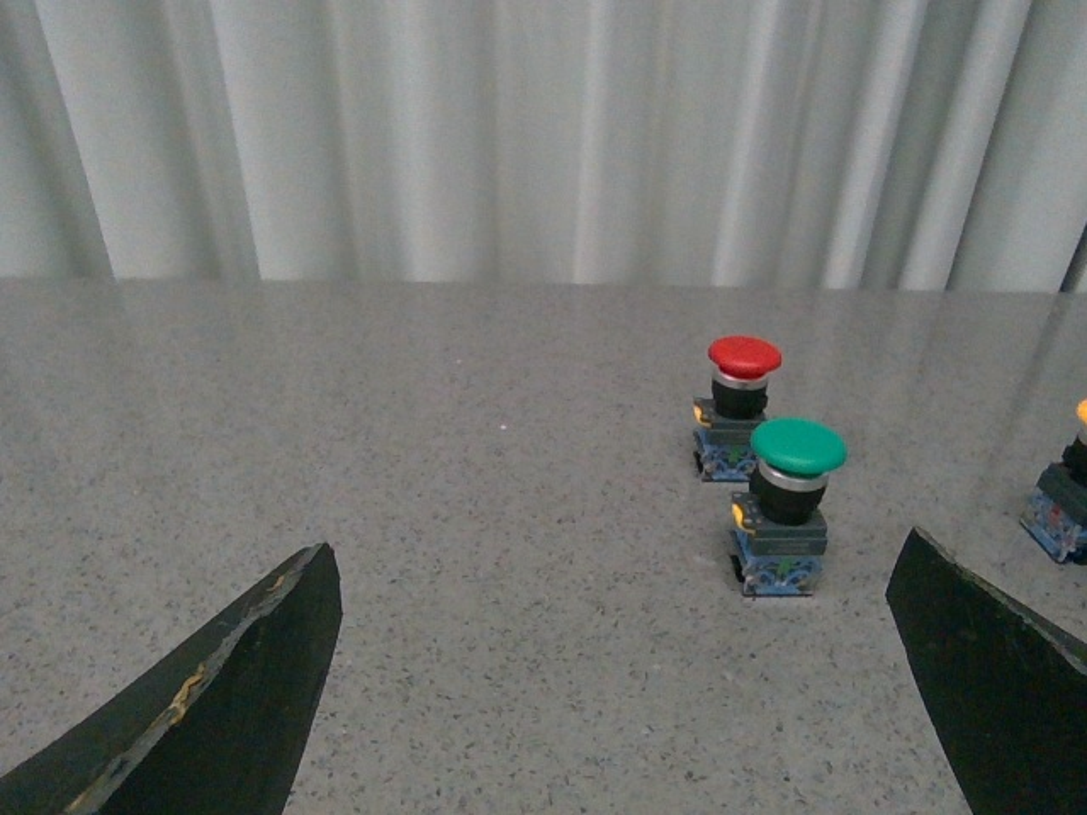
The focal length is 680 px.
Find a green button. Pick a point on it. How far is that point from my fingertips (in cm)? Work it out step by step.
Where the fingertips would meet: pixel (602, 560), depth ≈ 10.2 cm
Green button: pixel (802, 449), depth ≈ 27.5 cm
Forward = object depth − fingertip depth = 27.5 − 10.2 = 17.3 cm
Right of the fingertips ≈ 9.6 cm
Down from the fingertips ≈ -0.9 cm
Total distance = √(forward² + right² + down²) = √(17.3² + 9.6² + (-0.9)²) = 19.8 cm
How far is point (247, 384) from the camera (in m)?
0.48
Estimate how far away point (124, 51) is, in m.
0.59
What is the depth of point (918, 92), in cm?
62.1
